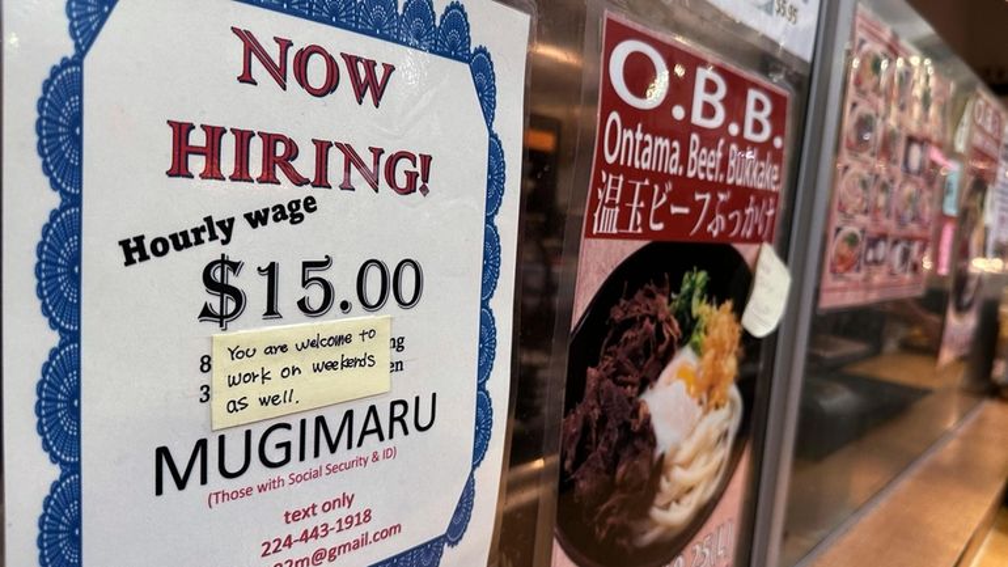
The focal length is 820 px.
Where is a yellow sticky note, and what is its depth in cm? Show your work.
Pixel: (297, 368)
Opposite edges: (211, 388), (389, 348)
Apparent size = √((389 − 211)² + (388 − 348)²) = 182 px
Real size ≈ 7.2 cm
Depth = focal length × real size / apparent size = 820 × 7.2 / 182 = 32.4 cm
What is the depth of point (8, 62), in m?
0.266
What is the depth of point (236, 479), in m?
0.320
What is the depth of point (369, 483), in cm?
35.5
